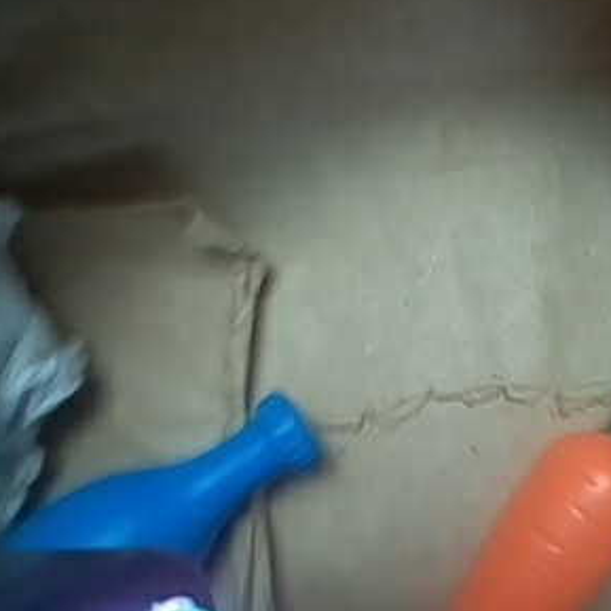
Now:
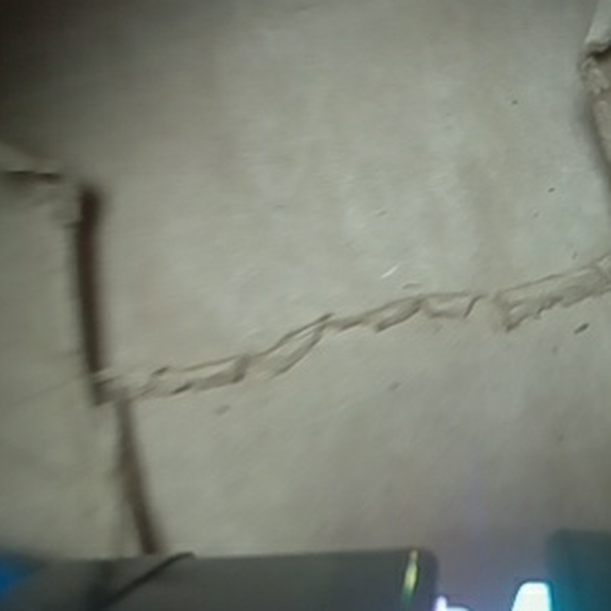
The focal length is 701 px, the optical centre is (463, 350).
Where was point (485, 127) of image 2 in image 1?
[564, 271]
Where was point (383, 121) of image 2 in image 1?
[493, 255]
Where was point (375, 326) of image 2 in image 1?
[466, 403]
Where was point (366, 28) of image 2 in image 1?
[490, 187]
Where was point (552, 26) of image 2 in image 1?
out of view
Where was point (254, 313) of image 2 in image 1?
[378, 382]
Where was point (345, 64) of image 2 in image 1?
[471, 210]
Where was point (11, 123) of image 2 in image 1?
[206, 207]
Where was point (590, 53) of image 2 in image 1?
out of view
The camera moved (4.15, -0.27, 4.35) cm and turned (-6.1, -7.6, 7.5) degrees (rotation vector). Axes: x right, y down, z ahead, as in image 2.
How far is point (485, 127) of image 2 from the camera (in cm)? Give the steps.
Match in image 1: (564, 271)
Lens distortion: small
Without the rotation = (564, 271) rotated by (6.1, 7.6, -7.5) degrees = (647, 172)
Shift in x = 647 - 485 = 162 px
Pixels from centre = 647 - 463 = 184 px
Depth = (focal length * move right - pixels from centre * move ahead) / shift = (701 * 4.15 - 184 * 4.35) / 162 = (2909.15 - 800.4) / 162 = 2108.75 / 162 = 13.0 cm
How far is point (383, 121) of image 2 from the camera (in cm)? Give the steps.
Match in image 1: (493, 255)
Lens distortion: small
Without the rotation = (493, 255) rotated by (6.1, 7.6, -7.5) degrees = (570, 166)
Shift in x = 570 - 383 = 187 px
Pixels from centre = 570 - 463 = 107 px
Depth = (focal length * move right - pixels from centre * move ahead) / shift = (701 * 4.15 - 107 * 4.35) / 187 = (2909.15 - 465.45) / 187 = 2443.7 / 187 = 13.1 cm
